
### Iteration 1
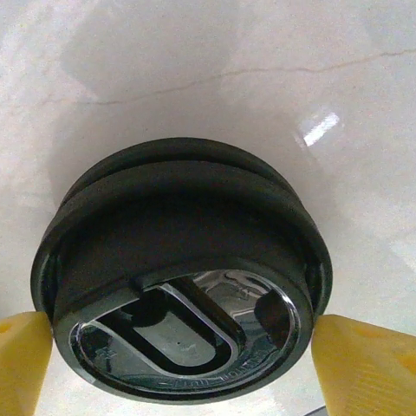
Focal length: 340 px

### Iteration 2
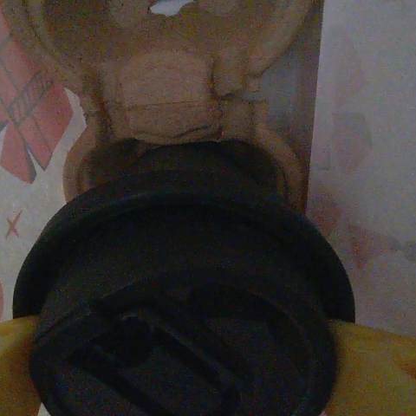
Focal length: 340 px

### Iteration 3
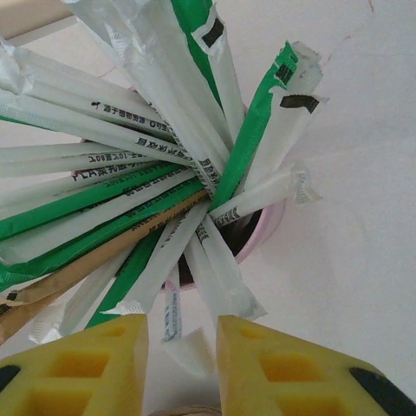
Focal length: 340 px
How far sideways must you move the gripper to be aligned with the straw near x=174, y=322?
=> Roughly 0.3 cm left.
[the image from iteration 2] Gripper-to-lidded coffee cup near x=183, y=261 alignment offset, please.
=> Slide 0.0 cm right and 3.4 cm up.
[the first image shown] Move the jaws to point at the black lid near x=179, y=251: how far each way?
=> I'd say 0.1 cm left and 3.2 cm up.
